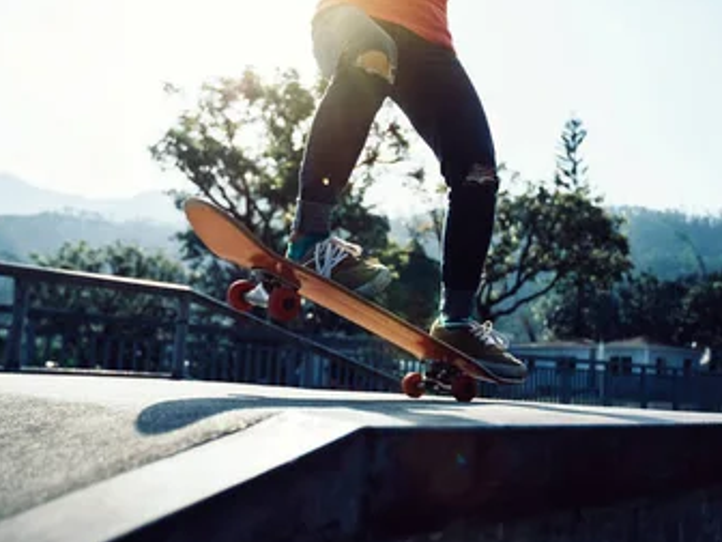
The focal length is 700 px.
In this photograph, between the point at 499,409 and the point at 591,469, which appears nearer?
the point at 591,469

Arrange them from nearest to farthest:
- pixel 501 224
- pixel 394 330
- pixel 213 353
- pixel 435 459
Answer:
pixel 435 459, pixel 394 330, pixel 213 353, pixel 501 224

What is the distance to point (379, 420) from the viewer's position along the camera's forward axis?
49.4 inches

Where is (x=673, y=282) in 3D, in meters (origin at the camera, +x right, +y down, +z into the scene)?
(35.32, 1.35, 77.01)

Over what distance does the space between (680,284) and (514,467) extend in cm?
8260

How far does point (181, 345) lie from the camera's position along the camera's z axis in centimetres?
735

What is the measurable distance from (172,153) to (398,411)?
3463cm

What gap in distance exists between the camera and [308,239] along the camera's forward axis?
286cm

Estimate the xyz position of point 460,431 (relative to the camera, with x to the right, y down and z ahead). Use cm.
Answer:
(18, 28, 121)

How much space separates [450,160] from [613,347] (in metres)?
63.8

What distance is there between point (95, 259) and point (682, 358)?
53294 millimetres

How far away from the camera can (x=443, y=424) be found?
1.28 meters

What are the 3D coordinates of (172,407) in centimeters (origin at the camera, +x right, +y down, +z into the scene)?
(-44, 32, 164)

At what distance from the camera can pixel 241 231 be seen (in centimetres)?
263

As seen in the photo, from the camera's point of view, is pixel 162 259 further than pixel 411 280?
Yes

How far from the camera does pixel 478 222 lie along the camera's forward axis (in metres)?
2.86

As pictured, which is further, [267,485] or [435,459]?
[435,459]

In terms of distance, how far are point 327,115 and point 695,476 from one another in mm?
1726

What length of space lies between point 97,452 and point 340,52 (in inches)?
71.2

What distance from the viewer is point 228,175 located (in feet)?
111

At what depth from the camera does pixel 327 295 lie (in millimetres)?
2902

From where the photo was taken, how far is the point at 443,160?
2.84m

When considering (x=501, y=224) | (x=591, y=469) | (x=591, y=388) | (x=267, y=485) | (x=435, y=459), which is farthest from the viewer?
(x=501, y=224)
